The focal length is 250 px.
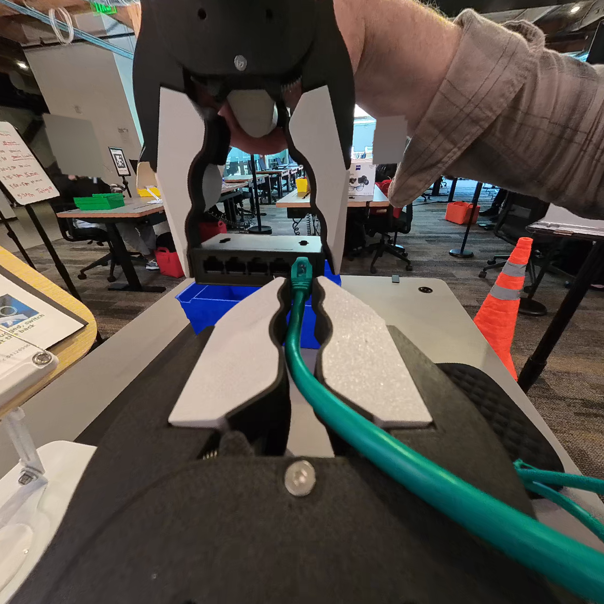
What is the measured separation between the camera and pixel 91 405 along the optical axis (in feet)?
1.27

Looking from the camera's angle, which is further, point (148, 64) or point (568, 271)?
point (568, 271)

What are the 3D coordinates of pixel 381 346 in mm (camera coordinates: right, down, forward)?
(26, 15, 84)

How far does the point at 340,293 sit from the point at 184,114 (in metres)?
0.12

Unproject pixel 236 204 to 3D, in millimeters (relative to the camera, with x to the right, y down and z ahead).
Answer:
(-1147, -1695, 4412)

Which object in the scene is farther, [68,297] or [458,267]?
[458,267]

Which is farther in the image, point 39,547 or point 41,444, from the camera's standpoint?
point 41,444

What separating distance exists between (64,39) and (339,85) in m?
6.17

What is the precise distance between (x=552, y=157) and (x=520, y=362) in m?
1.66

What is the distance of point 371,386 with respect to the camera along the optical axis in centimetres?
7.1

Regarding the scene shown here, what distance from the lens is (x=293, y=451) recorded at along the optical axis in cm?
31.6

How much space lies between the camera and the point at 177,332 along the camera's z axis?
21.34 inches

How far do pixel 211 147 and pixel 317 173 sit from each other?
0.06m

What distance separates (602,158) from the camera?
21.4 centimetres

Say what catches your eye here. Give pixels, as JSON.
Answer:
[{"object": "green cord", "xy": [295, 323]}]

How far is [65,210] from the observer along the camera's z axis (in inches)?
90.56

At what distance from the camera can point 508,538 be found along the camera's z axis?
1.48 inches

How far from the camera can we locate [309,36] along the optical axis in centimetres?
11.7
